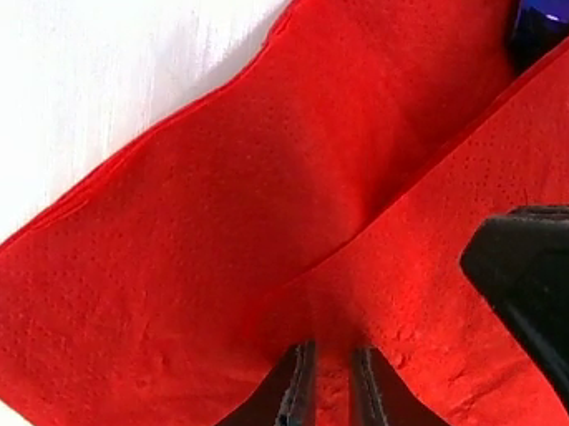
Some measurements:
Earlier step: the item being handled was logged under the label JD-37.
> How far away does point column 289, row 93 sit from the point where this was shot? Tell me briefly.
Maybe 13.2 cm.
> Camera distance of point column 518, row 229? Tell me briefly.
About 10.0 cm.
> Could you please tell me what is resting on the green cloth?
The cloth is red, not green.
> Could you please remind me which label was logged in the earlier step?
The label logged was JD-37.
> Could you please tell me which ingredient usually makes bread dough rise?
Yeast.
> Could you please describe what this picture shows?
A red cloth lies on a white surface, with dark gripper parts at the bottom and right edges and a small part of a dark blue object at the top right.
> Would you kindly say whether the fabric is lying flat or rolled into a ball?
It is lying mostly flat, with a crease or fold running across it.
